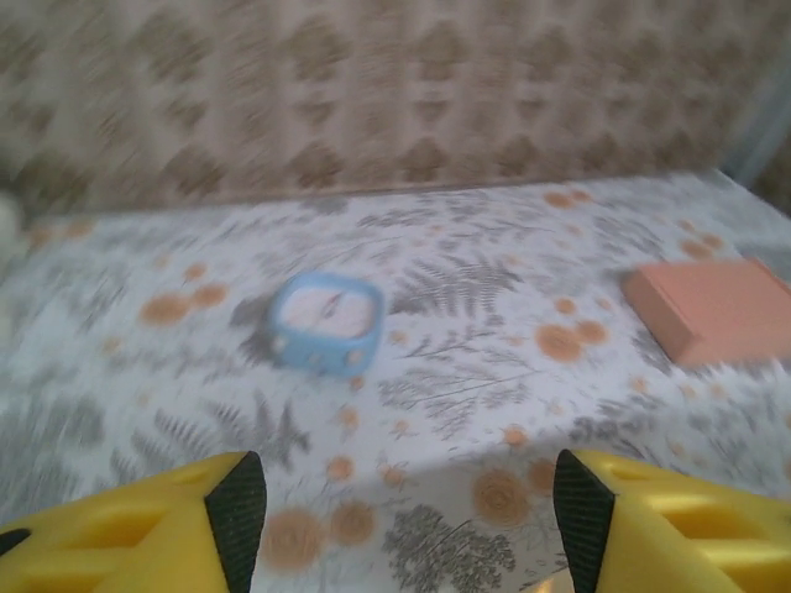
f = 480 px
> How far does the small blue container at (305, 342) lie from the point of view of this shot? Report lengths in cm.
36.6cm
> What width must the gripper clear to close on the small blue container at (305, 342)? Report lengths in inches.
3.6in
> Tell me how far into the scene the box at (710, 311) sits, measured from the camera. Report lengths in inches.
17.9in
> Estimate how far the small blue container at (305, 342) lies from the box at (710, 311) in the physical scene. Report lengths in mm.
377mm
